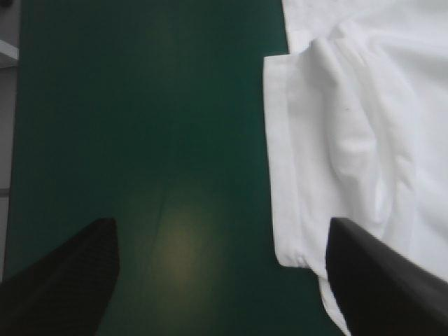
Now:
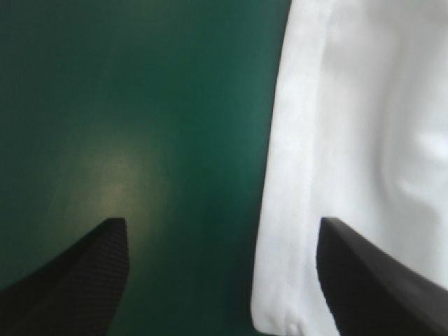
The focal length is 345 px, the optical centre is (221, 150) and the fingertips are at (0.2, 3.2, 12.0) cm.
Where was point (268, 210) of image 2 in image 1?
[275, 199]
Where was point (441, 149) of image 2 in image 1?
[352, 147]
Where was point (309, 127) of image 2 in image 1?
[288, 149]
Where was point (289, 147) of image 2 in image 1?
[280, 162]
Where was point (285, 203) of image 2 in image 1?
[284, 194]
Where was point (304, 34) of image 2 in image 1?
[274, 100]
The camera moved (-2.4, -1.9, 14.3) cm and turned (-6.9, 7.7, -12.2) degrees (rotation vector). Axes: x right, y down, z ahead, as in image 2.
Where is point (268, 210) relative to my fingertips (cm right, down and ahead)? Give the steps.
In image 1: (275, 199)
Lens distortion: small
With the camera's turn undone = (275, 199) rotated by (6.9, -7.7, 12.2) degrees = (221, 162)
Disparity in y = 162 - 210 = -48 px
Pixels from centre = 162 - 150 = 12 px
Depth = (focal length * move down - pixels from centre * move ahead) / disparity = (345 * (-1.9) - 12 * 14.3) / (-48) = (-655.5 - 171.6) / (-48) = -827.1 / (-48) = 17.2 cm
Right of the camera = (x - centre x) * depth / focal length = (268 - 221) * 17.2 / 345 = 2.3 cm
Down from the camera = (y - centre y) * depth / focal length = (210 - 150) * 17.2 / 345 = 3.0 cm
From the fingertips = (right, down, depth) - fingertips = (2.3, 3.0, 17.2) - (0.2, 3.2, 12.0) = (2.1, -0.2, 5.2) cm
Between the fingers? no
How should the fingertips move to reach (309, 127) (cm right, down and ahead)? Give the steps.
In image 1: (288, 149)
Lens distortion: small
With the camera's turn undone = (288, 149) rotated by (6.9, -7.7, 12.2) degrees = (244, 117)
Disparity in x = 244 - 309 = -65 px
Pixels from centre = 244 - 221 = 23 px
Depth = (focal length * move right - pixels from centre * move ahead) / disparity = (345 * (-2.4) - 23 * 14.3) / (-65) = (-828 - 328.9) / (-65) = -1156.9 / (-65) = 17.8 cm
Right of the camera = (x - centre x) * depth / focal length = (309 - 221) * 17.8 / 345 = 4.5 cm
Down from the camera = (y - centre y) * depth / focal length = (127 - 150) * 17.8 / 345 = -1.2 cm
From the fingertips = (right, down, depth) - fingertips = (4.5, -1.2, 17.8) - (0.2, 3.2, 12.0) = (4.3, -4.4, 5.8) cm
Between the fingers? no
